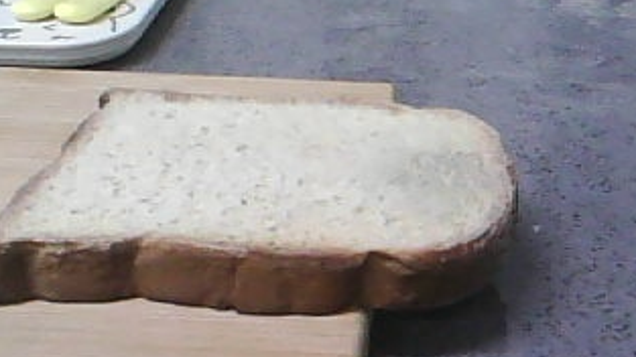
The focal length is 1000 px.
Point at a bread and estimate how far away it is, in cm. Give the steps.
Location: (267, 197)
Opposite edges: (15, 196), (515, 214)
Size in the image = √((515 - 15)² + (214 - 196)²) = 500 px
Actual size ≈ 13.8 cm
Distance = focal length · actual size / size in the image = 1000 · 13.8 / 500 = 27.6 cm
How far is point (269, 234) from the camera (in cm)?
26.2
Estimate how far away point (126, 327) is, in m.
0.25
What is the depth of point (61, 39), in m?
0.49
